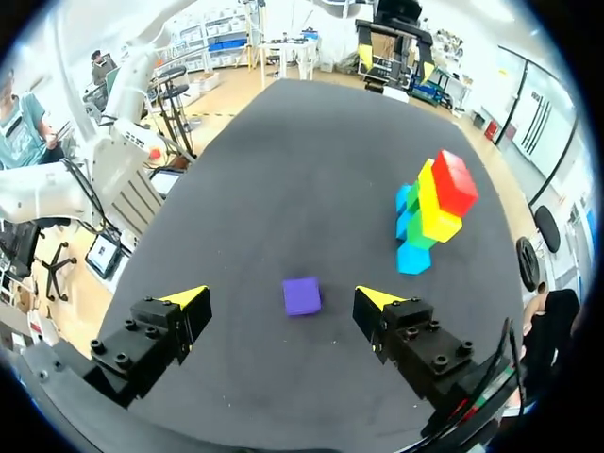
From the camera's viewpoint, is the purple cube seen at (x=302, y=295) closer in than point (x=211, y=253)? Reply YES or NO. YES.
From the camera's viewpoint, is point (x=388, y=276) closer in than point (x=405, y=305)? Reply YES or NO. NO.
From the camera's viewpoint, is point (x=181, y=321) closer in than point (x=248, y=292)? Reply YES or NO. YES.
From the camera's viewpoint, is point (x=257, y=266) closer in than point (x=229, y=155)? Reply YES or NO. YES.
